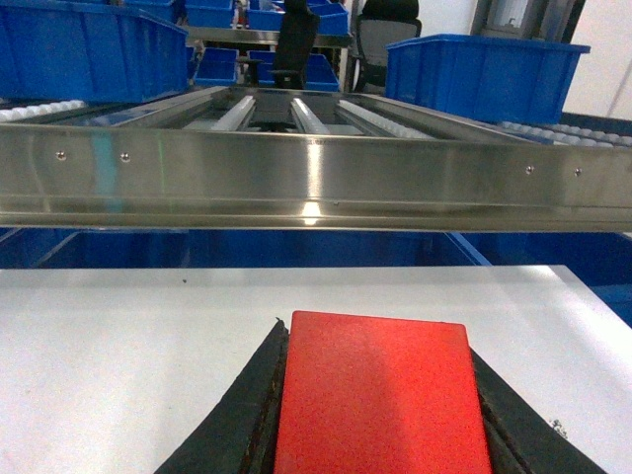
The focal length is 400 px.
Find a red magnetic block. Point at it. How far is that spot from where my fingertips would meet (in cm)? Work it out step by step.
Where the fingertips would meet: pixel (359, 334), depth ≈ 10.1 cm
Red magnetic block: pixel (377, 400), depth ≈ 7.1 cm
Forward = object depth - fingertip depth = 7.1 - 10.1 = -3.0 cm
Right of the fingertips ≈ 0.1 cm
Down from the fingertips ≈ 0.5 cm
Total distance = √(forward² + right² + down²) = √((-3.0)² + 0.1² + 0.5²) = 3.0 cm
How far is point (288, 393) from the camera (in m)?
0.07
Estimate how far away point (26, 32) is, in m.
0.74
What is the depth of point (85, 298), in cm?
42.8
